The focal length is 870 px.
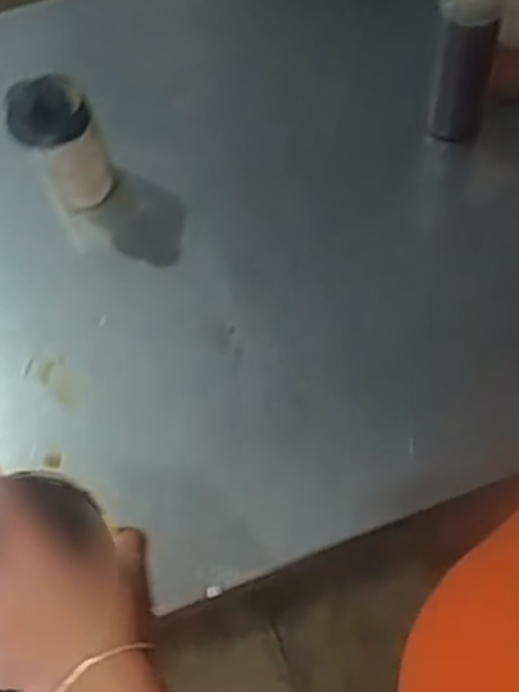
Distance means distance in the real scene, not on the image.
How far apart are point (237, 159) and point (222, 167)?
1.8 centimetres

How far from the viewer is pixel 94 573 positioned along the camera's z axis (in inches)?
18.09

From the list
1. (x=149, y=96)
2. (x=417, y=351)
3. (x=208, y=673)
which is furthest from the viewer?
(x=208, y=673)

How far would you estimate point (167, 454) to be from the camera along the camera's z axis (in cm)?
65.4

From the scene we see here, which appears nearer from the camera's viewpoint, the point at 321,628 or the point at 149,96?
the point at 149,96

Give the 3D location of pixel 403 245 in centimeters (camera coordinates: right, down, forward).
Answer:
(12.3, -8.6, 74.3)

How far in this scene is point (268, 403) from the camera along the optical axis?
0.684 metres

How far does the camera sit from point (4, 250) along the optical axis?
0.753 metres

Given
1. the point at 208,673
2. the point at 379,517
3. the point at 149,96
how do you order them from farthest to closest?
the point at 208,673
the point at 149,96
the point at 379,517

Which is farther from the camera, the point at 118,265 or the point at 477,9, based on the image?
the point at 118,265

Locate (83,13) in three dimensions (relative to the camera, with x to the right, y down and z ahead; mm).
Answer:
(-172, -327, 892)

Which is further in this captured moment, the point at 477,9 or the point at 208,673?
the point at 208,673

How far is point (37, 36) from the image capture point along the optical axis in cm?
86.4

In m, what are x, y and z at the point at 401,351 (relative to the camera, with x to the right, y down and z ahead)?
(0.117, 0.005, 0.708)

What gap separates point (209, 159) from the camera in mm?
812

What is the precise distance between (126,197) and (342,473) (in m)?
0.308

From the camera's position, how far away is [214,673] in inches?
51.93

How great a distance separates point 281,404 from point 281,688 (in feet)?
2.674

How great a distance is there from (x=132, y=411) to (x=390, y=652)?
87.9 centimetres

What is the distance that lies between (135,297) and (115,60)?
27.1 centimetres

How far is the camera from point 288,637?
135.5 centimetres

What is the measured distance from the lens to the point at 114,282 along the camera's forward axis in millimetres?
729

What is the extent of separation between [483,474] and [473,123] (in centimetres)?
32.3
